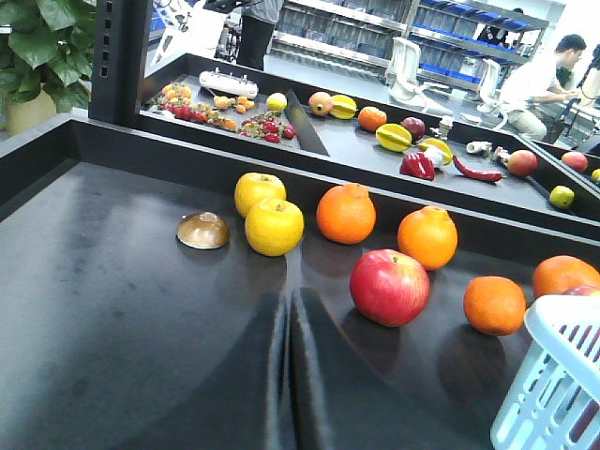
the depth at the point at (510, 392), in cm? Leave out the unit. 42
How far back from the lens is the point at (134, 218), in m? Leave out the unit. 0.66
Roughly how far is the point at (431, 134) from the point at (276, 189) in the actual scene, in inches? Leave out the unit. 42
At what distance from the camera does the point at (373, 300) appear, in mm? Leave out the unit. 545
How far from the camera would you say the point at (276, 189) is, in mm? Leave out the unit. 705
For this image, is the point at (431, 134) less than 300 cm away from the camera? Yes
